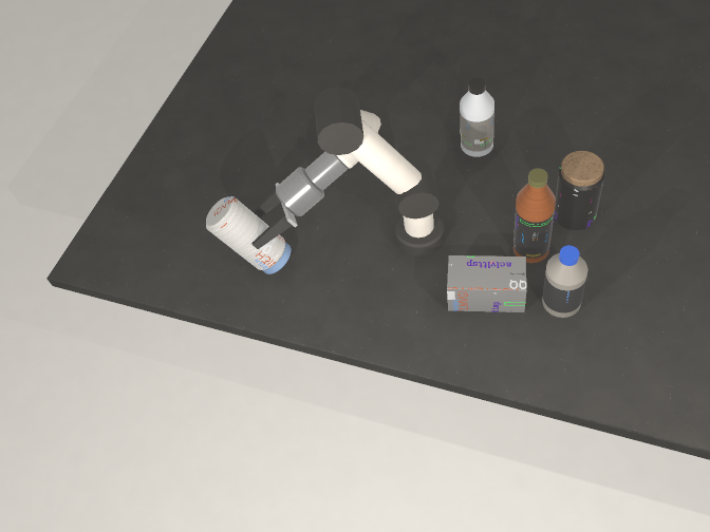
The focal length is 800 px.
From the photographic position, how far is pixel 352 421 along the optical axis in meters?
1.984

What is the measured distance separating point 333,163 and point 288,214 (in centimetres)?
11.3

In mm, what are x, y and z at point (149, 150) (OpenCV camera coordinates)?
(-421, -237, 1660)

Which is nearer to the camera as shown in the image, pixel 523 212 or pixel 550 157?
pixel 523 212

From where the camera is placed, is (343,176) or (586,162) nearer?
(586,162)

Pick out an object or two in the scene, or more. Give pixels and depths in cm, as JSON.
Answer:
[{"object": "bottle", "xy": [477, 119], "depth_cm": 145.9}, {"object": "jar", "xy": [578, 190], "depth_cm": 131.9}]

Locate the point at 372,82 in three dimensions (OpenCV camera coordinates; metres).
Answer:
(0.037, -0.388, 1.694)

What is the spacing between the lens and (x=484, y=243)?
4.674 ft

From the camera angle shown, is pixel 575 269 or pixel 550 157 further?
pixel 550 157

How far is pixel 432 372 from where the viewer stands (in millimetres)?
1294

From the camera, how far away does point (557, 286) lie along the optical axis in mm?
1252

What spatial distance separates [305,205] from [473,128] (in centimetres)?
36.4

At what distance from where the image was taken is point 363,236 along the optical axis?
1466mm

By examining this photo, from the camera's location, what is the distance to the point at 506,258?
1.316 metres

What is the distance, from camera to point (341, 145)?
3.880ft

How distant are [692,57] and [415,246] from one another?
0.746 meters

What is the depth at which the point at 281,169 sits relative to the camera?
1.585 metres

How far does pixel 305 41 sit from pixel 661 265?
923 millimetres
